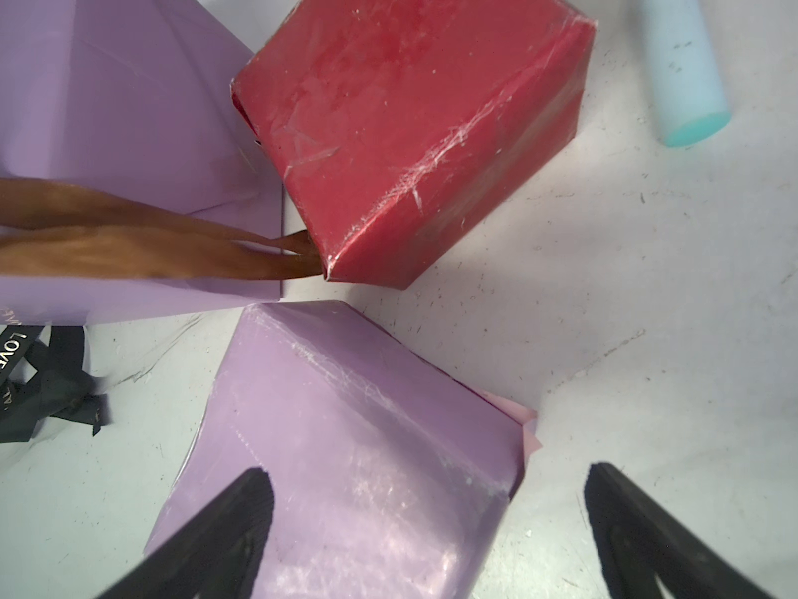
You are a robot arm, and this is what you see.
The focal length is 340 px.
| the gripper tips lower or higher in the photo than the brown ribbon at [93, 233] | lower |
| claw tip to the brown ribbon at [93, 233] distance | 15.1 cm |
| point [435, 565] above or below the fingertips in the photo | below |
